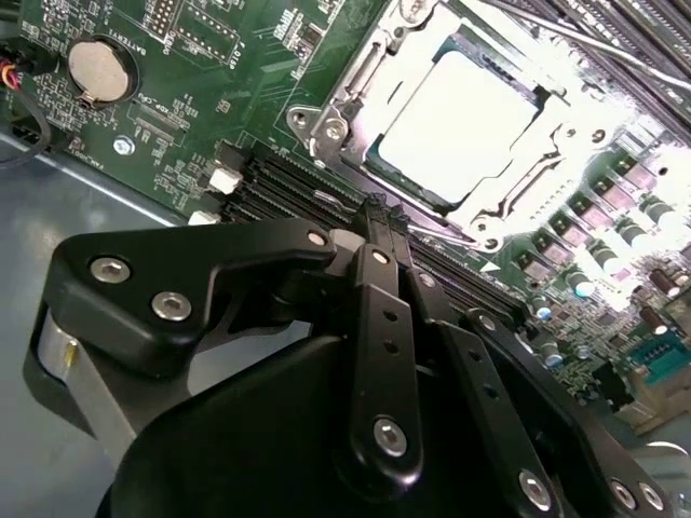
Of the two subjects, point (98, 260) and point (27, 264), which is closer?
point (98, 260)

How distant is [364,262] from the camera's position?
112 mm

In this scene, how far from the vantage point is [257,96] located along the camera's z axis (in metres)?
0.15

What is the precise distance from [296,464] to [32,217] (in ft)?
0.47

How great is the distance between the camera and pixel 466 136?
150 mm

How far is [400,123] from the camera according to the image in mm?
148

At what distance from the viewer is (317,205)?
0.17 meters

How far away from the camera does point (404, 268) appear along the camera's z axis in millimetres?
126

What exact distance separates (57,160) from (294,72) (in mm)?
98

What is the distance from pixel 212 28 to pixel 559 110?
12.0 centimetres

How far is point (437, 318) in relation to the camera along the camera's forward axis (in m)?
0.11

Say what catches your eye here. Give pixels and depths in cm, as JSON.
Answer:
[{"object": "dull silver-grey square cpu", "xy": [459, 119], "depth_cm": 14.6}]

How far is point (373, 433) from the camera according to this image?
0.203 feet

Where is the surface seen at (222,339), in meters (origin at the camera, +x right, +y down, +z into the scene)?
(-0.027, 0.019, 0.097)

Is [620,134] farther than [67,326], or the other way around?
[620,134]

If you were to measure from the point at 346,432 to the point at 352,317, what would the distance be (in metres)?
0.03

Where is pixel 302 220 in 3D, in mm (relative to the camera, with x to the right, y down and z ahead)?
(-11, -10, 117)

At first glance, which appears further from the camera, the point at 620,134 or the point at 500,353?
the point at 620,134
